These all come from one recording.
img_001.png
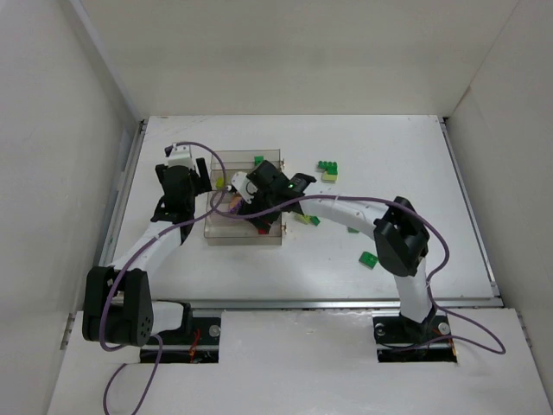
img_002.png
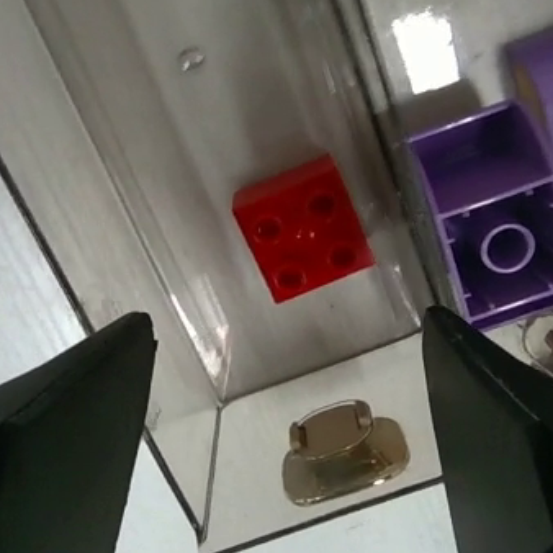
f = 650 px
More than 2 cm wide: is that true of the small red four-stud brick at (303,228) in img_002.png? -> Yes
